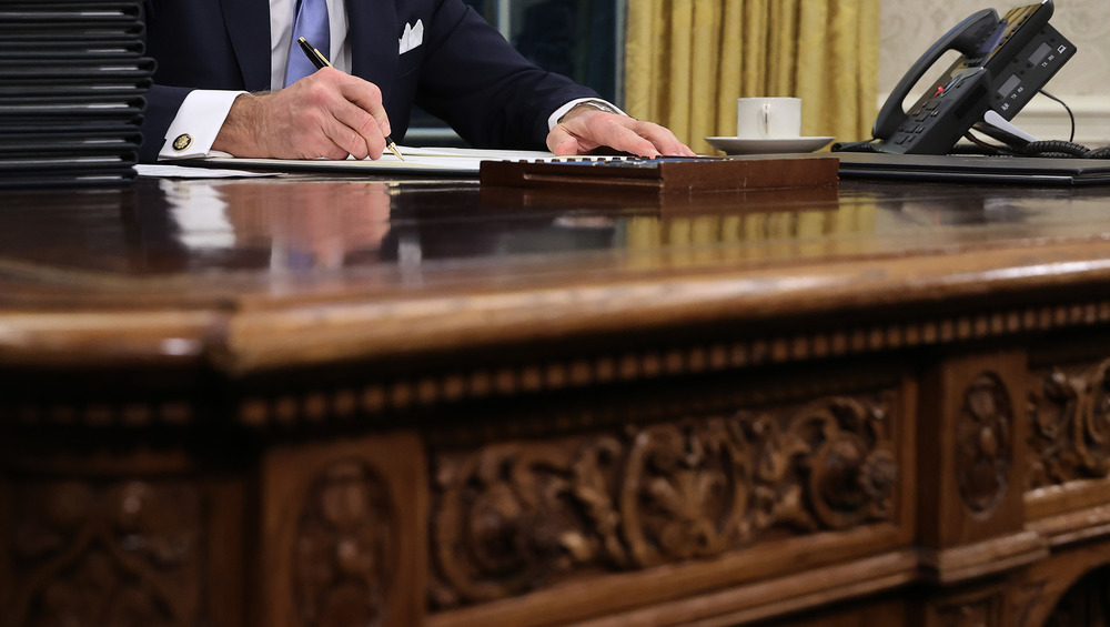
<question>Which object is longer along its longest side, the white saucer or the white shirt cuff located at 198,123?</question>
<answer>white saucer</answer>
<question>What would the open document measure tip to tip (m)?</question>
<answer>0.46</answer>
